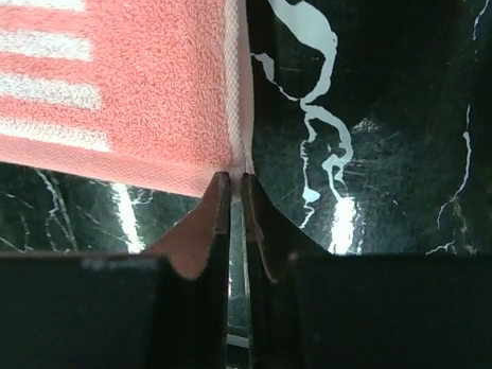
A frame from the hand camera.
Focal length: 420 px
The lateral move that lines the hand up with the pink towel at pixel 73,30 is two inches to the left.
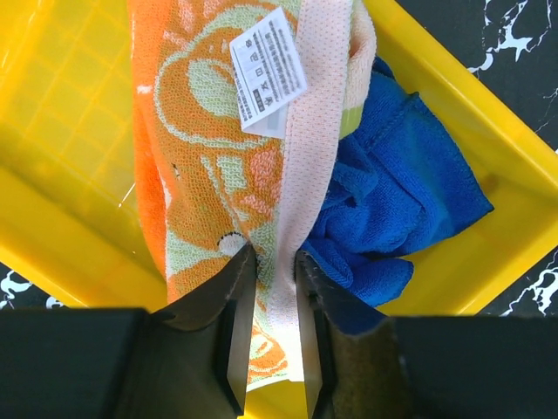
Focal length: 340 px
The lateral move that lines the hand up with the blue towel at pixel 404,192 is three inches to the right.
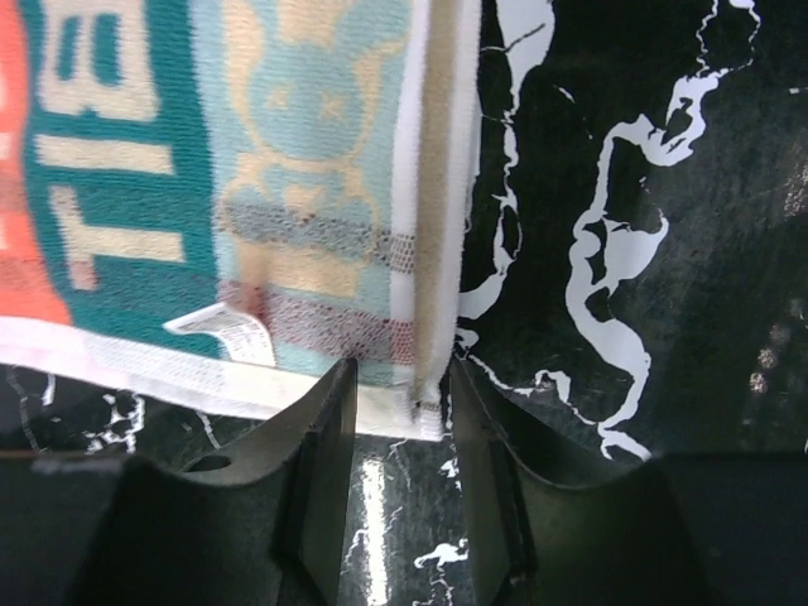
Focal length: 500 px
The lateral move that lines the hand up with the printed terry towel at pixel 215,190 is two inches to the left.
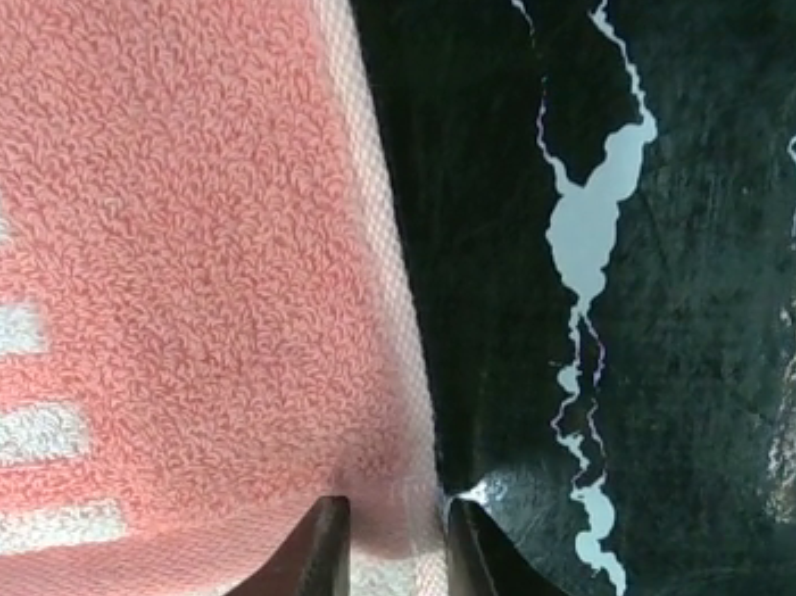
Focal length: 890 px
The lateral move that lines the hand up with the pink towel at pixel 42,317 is two inches to the left.
